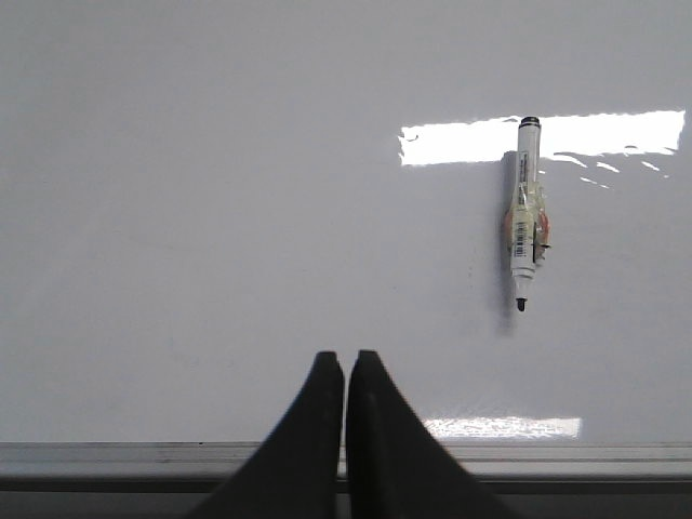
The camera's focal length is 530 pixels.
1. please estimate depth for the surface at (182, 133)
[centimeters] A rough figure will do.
40 cm from the camera.
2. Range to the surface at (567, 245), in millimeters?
Roughly 364 mm from the viewpoint.
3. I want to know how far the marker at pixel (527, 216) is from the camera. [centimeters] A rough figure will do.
Approximately 35 cm.
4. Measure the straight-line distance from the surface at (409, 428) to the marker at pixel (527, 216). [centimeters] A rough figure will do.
Looks like 29 cm.
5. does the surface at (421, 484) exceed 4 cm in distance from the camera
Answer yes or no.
yes
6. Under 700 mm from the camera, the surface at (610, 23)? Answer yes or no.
yes
